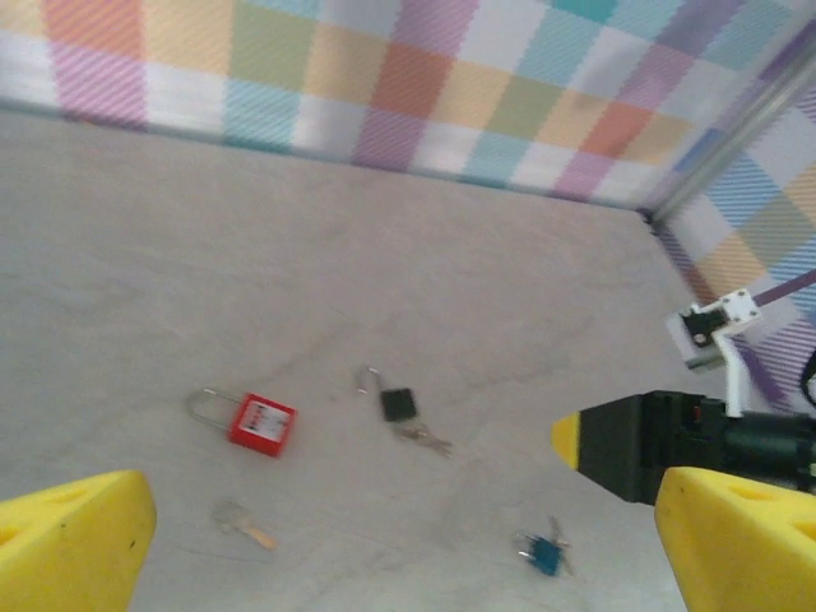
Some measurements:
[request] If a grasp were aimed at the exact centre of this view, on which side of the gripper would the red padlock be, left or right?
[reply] left
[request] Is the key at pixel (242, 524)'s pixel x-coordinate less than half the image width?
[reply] yes
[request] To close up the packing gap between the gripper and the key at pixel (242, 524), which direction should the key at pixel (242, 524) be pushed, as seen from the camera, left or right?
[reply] right
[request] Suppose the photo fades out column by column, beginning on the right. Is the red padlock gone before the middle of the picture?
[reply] no
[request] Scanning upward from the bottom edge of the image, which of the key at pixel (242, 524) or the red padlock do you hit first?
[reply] the key
